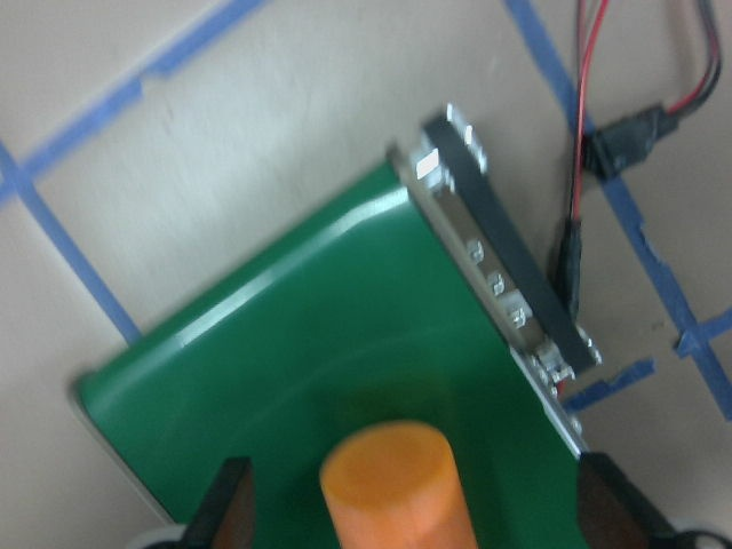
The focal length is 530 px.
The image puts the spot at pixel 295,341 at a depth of 209 mm.
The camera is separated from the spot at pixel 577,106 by 245 mm.
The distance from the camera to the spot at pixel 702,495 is 293 mm.
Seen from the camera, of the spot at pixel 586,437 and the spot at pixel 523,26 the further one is the spot at pixel 586,437.
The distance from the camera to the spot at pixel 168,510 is 229 mm.
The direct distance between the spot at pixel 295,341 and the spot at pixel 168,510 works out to 97 mm.
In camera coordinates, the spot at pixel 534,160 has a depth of 252 mm.
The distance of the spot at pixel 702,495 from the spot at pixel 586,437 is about 76 mm.
